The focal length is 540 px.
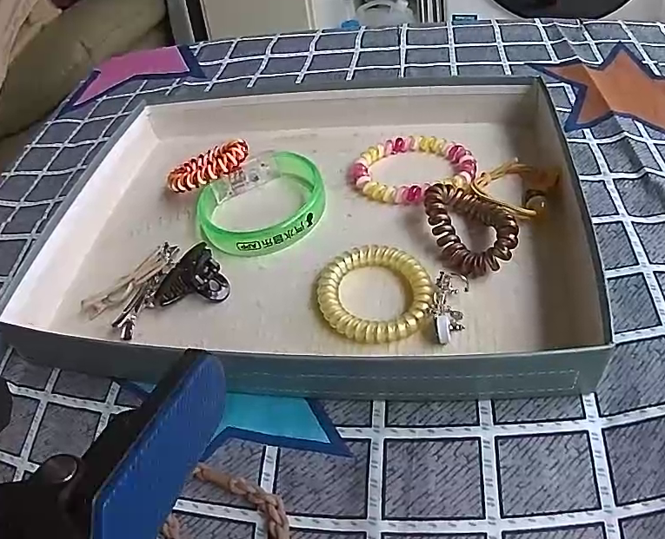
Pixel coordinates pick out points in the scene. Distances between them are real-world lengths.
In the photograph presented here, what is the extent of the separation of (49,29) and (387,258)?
102.7 centimetres

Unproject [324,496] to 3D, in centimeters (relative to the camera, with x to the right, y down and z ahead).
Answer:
(-0.6, 8.7, 19.4)

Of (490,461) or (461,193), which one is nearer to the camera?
(490,461)

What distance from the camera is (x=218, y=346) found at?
248 millimetres

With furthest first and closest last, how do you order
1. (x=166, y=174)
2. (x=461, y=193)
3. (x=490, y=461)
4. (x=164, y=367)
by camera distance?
(x=166, y=174), (x=461, y=193), (x=164, y=367), (x=490, y=461)

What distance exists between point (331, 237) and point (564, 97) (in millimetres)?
209

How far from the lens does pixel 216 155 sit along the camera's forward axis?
1.055 feet

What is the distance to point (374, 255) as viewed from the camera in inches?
10.39

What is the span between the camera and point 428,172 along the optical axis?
309mm

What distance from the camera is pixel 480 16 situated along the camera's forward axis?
1203 mm

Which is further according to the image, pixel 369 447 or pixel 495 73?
pixel 495 73

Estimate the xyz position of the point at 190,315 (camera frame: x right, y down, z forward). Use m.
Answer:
(-0.072, 0.024, 0.265)

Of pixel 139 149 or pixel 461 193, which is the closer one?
pixel 461 193

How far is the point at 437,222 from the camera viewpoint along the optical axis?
0.259 metres

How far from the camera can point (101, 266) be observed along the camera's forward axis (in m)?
0.306

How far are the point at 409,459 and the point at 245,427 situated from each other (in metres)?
0.070

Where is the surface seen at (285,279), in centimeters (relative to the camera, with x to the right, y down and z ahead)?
(-2.4, 0.5, 27.0)

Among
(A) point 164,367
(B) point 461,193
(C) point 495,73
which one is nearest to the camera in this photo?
(A) point 164,367

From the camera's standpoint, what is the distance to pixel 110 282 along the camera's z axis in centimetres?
29.4

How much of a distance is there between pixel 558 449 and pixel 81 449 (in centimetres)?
20.9

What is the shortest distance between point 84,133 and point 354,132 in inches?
10.30

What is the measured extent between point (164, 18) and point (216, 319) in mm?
1149

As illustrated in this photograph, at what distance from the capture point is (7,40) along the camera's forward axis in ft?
2.899
